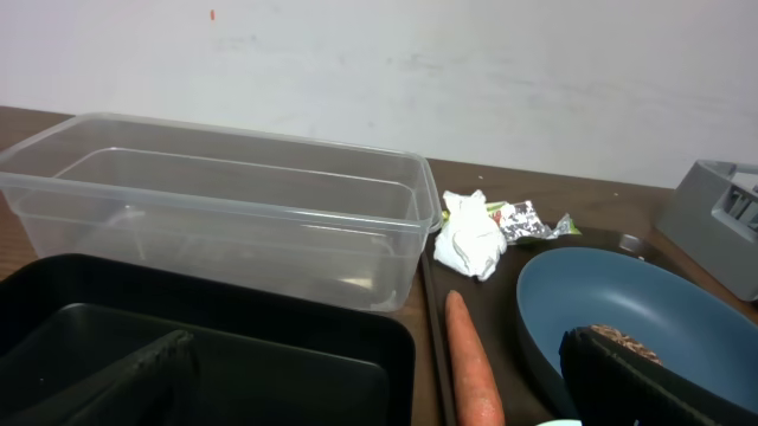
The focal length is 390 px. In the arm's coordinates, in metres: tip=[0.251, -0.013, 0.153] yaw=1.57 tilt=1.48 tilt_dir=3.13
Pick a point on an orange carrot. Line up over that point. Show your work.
Orange carrot: pixel (477, 397)
Where the gripper would land: below the image
Error right in the image: about 0.083 m
Error up in the image: about 0.081 m
Image right, in the arm's axes = (cos(yaw), sin(yaw)) = (cos(1.57), sin(1.57)) = (0.001, 1.000)
Image up, in the arm's axes = (-sin(yaw), cos(yaw)) = (-1.000, 0.001)
Move = error right * image right + error up * image up = 0.083 * (0.001, 1.000) + 0.081 * (-1.000, 0.001) = (-0.081, 0.083) m
Target = tip + move = (0.251, -0.013) + (-0.081, 0.083) = (0.170, 0.070) m
Length of the move = sqrt((-0.081)^2 + 0.083^2) = 0.116 m
Already lined up (within 0.02 m)? 0.116 >= 0.02, so no
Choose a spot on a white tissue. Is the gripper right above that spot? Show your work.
White tissue: pixel (469, 244)
Where the gripper would land: below the image
Error right in the image: about 0.110 m
Error up in the image: about 0.251 m
Image right, in the arm's axes = (cos(yaw), sin(yaw)) = (cos(1.57), sin(1.57)) = (0.001, 1.000)
Image up, in the arm's axes = (-sin(yaw), cos(yaw)) = (-1.000, 0.001)
Move = error right * image right + error up * image up = 0.110 * (0.001, 1.000) + 0.251 * (-1.000, 0.001) = (-0.251, 0.110) m
Target = tip + move = (0.251, -0.013) + (-0.251, 0.110) = (0.000, 0.097) m
Length of the move = sqrt((-0.251)^2 + 0.110^2) = 0.274 m
Lined up (within 0.02 m)? 0.274 >= 0.02, so no
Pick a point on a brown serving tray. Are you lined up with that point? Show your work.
Brown serving tray: pixel (490, 295)
Where the gripper would land: below the image
Error right in the image: about 0.130 m
Error up in the image: about 0.206 m
Image right, in the arm's axes = (cos(yaw), sin(yaw)) = (cos(1.57), sin(1.57)) = (0.001, 1.000)
Image up, in the arm's axes = (-sin(yaw), cos(yaw)) = (-1.000, 0.001)
Move = error right * image right + error up * image up = 0.130 * (0.001, 1.000) + 0.206 * (-1.000, 0.001) = (-0.206, 0.130) m
Target = tip + move = (0.251, -0.013) + (-0.206, 0.130) = (0.045, 0.117) m
Length of the move = sqrt((-0.206)^2 + 0.130^2) = 0.244 m
Lined up (within 0.02 m)? 0.244 >= 0.02, so no
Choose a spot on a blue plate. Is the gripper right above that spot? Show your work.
Blue plate: pixel (585, 285)
Where the gripper would land: below the image
Error right in the image: about 0.216 m
Error up in the image: about 0.210 m
Image right, in the arm's axes = (cos(yaw), sin(yaw)) = (cos(1.57), sin(1.57)) = (0.001, 1.000)
Image up, in the arm's axes = (-sin(yaw), cos(yaw)) = (-1.000, 0.001)
Move = error right * image right + error up * image up = 0.216 * (0.001, 1.000) + 0.210 * (-1.000, 0.001) = (-0.210, 0.216) m
Target = tip + move = (0.251, -0.013) + (-0.210, 0.216) = (0.041, 0.203) m
Length of the move = sqrt((-0.210)^2 + 0.216^2) = 0.301 m
Lined up (within 0.02 m)? 0.301 >= 0.02, so no
